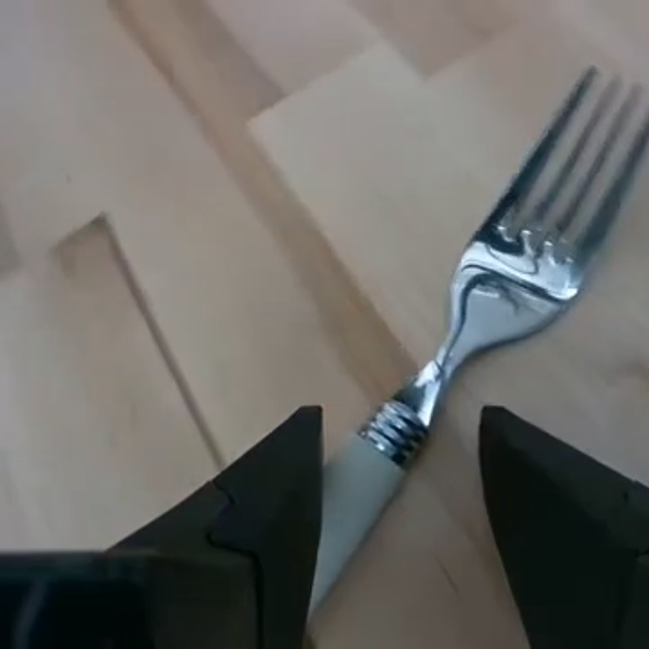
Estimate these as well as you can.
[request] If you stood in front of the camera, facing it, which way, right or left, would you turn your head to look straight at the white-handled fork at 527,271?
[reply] left
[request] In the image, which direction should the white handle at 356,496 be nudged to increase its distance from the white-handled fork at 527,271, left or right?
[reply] left
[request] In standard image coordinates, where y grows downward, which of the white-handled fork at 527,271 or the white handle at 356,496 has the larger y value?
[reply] the white handle
